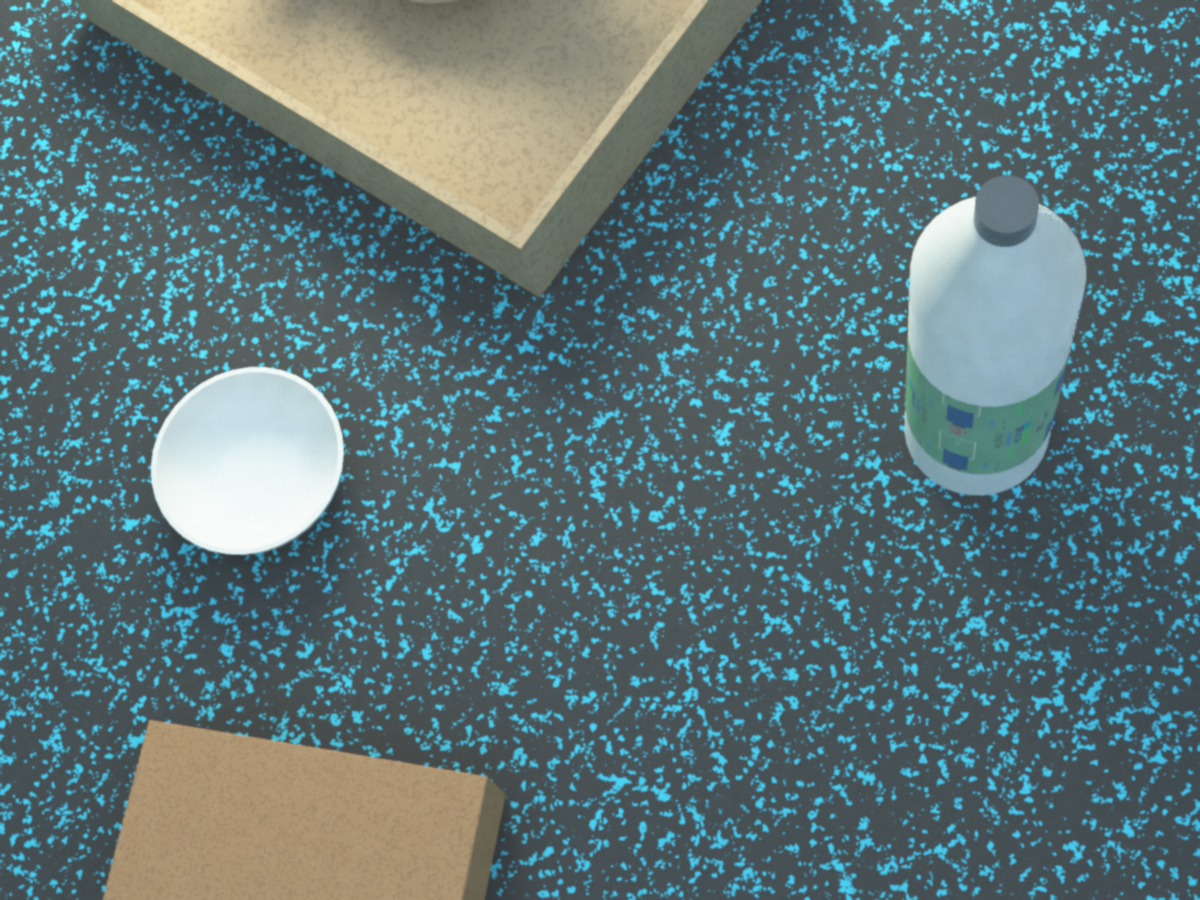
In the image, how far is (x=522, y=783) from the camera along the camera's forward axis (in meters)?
1.205

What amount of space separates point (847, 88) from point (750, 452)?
261 mm

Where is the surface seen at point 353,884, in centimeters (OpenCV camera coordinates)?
(-13.9, 24.5, 113.7)

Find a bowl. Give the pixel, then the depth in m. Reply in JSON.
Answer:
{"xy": [247, 461], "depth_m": 1.293}

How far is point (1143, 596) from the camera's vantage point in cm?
119.4

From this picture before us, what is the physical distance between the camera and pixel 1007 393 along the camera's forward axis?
106.5cm

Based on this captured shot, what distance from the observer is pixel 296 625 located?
125.6 centimetres

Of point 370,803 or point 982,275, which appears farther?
point 370,803

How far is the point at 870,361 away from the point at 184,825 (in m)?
0.503

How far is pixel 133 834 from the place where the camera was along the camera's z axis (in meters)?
1.163

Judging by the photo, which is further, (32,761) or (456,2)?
(456,2)

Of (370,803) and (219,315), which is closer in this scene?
(370,803)

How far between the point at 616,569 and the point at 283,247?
32.2cm

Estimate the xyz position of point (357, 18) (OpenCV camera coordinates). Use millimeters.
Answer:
(-168, -299, 1394)

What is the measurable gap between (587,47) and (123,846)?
1.976 ft

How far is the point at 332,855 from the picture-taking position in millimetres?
1144

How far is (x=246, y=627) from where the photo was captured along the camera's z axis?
49.61 inches

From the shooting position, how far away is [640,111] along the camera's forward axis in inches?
50.55
